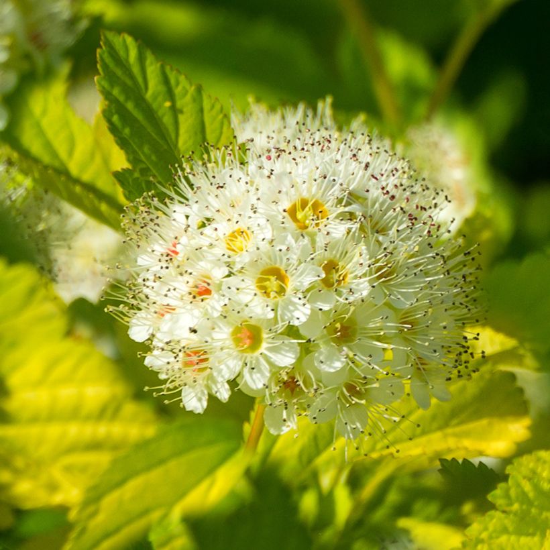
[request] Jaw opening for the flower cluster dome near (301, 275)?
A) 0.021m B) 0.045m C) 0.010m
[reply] B) 0.045m
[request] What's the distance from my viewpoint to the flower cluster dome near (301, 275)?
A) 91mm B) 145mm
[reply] B) 145mm
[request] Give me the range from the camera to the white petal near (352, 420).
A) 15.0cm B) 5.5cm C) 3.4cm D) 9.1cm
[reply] A) 15.0cm
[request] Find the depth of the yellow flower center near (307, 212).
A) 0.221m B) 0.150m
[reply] B) 0.150m
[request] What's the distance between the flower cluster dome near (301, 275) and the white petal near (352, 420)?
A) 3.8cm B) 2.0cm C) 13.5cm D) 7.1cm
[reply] B) 2.0cm
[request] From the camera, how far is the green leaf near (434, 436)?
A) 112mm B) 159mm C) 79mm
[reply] B) 159mm
